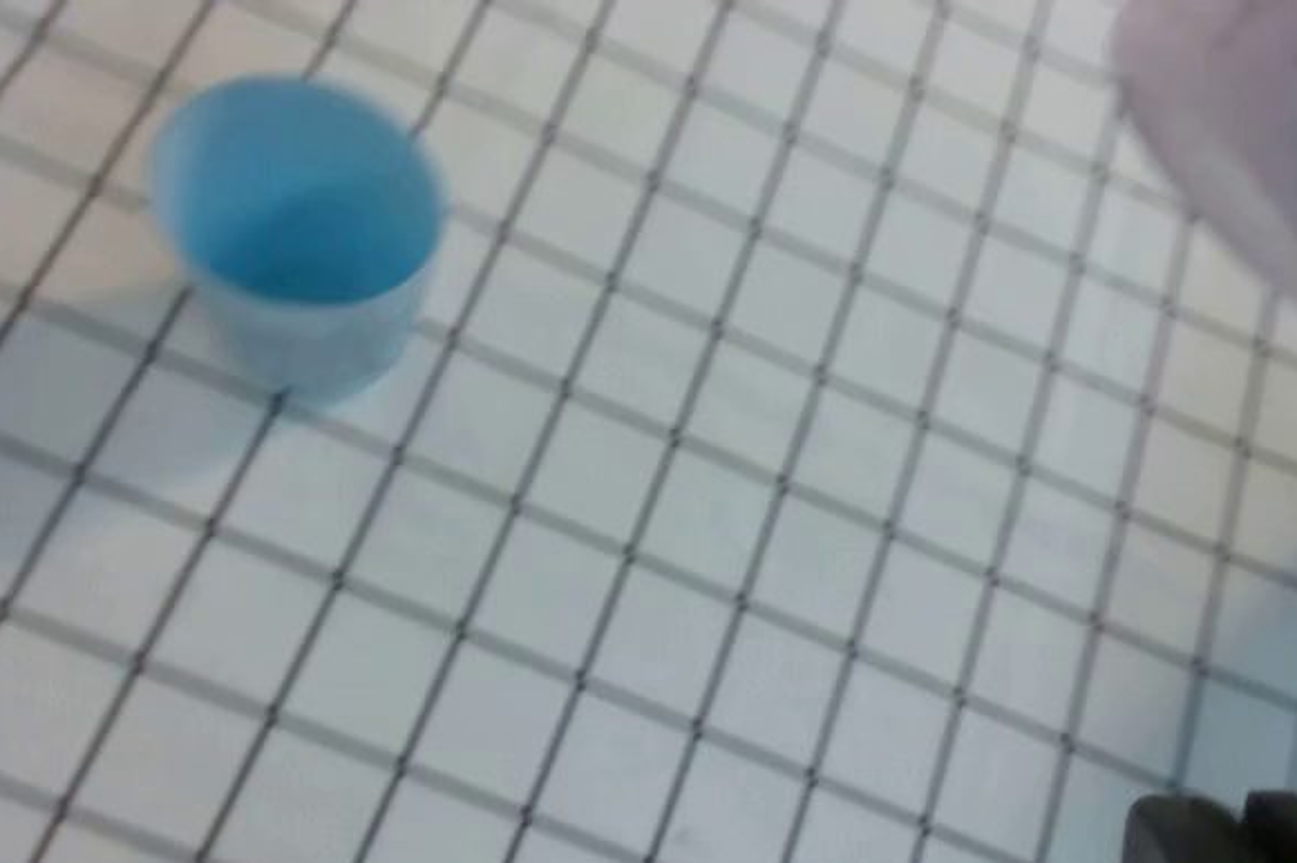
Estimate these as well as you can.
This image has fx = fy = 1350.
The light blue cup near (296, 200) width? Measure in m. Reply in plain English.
Somewhere near 0.074 metres.

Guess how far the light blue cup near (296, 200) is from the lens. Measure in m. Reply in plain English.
It's roughly 0.418 metres from the lens.

